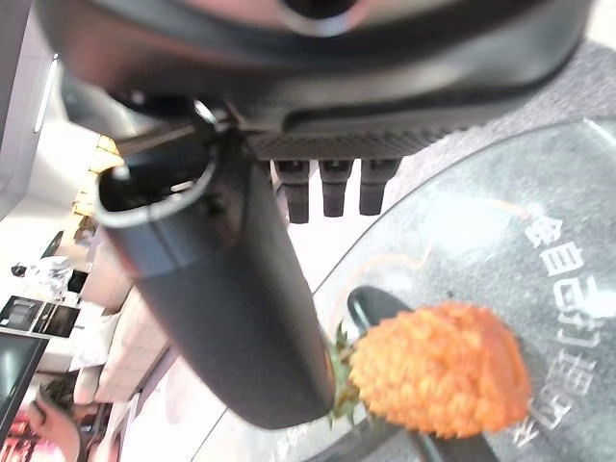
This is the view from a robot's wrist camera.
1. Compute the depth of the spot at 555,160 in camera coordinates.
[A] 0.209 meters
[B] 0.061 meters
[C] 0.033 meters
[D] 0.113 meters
[A] 0.209 meters
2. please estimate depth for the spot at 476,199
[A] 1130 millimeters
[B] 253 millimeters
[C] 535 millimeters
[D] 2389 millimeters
[B] 253 millimeters
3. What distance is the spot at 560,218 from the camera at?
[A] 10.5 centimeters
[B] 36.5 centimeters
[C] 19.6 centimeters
[C] 19.6 centimeters
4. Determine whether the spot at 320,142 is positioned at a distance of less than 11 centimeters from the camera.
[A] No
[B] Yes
[B] Yes
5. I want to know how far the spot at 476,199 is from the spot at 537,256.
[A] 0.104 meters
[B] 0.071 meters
[B] 0.071 meters
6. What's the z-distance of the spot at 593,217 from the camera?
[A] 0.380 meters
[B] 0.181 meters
[B] 0.181 meters
